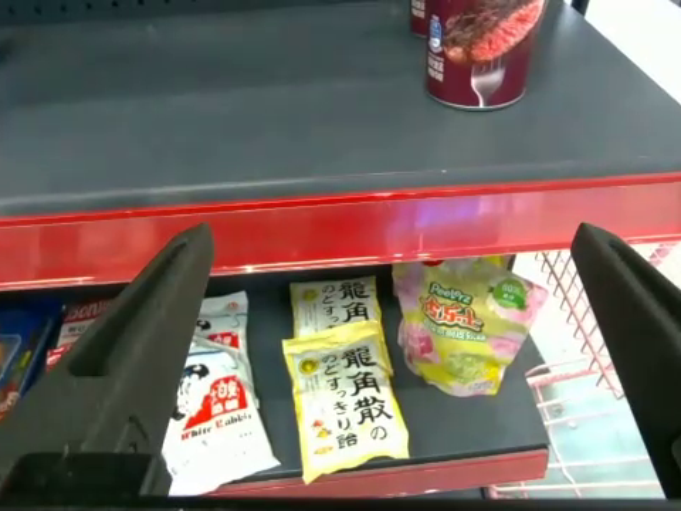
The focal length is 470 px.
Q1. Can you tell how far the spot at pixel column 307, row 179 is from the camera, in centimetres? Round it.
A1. It's about 27 centimetres away.

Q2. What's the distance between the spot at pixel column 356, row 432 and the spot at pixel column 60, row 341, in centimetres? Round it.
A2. 44 centimetres

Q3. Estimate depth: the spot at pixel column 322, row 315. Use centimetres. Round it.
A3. Maybe 69 centimetres.

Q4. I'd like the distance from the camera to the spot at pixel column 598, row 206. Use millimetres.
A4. The camera is 266 millimetres from the spot at pixel column 598, row 206.

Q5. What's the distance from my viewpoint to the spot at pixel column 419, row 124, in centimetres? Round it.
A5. That's 31 centimetres.

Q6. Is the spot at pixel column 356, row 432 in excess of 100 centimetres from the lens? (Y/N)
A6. N.

